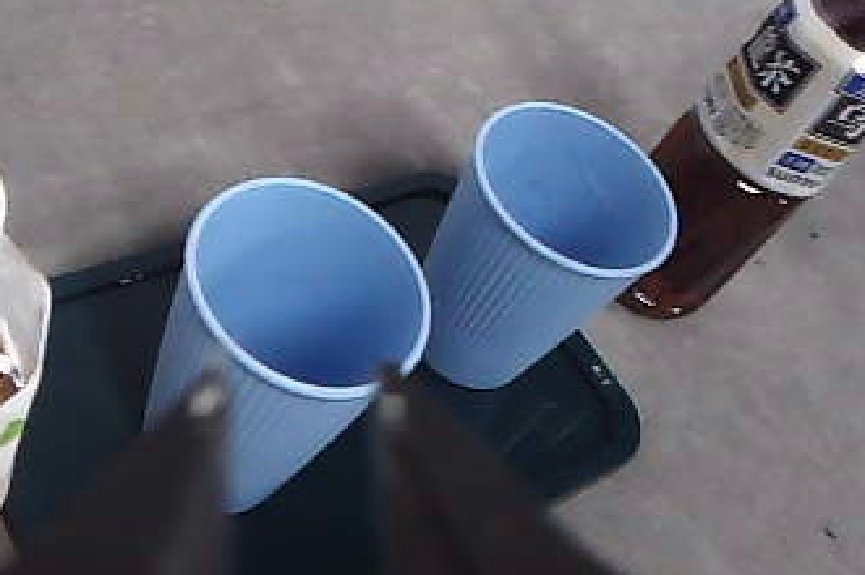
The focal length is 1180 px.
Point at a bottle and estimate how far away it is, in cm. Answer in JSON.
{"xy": [840, 53], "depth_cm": 44.4}
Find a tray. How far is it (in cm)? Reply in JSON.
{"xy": [565, 424], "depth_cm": 50.9}
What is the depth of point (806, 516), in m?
0.525
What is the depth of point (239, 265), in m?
0.413
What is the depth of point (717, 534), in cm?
50.3
